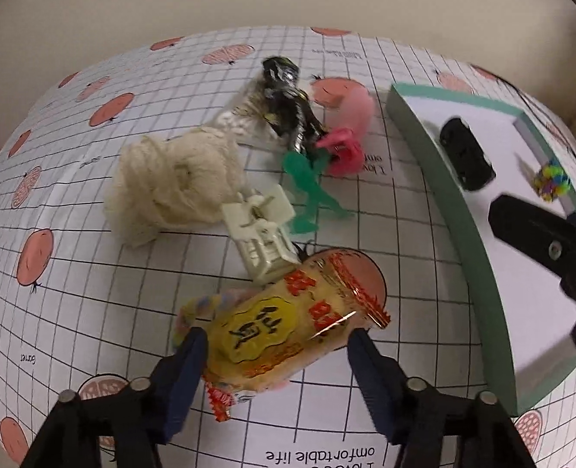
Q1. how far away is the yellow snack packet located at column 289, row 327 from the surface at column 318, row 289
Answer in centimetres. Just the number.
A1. 2.4

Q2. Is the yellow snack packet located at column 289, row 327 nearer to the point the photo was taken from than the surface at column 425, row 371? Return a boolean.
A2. true

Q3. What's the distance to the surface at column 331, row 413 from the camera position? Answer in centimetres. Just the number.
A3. 12.7

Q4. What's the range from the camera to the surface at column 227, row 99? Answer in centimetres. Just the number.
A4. 25.2

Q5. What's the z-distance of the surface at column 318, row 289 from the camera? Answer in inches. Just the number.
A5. 5.0

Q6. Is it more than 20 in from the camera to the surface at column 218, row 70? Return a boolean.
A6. false

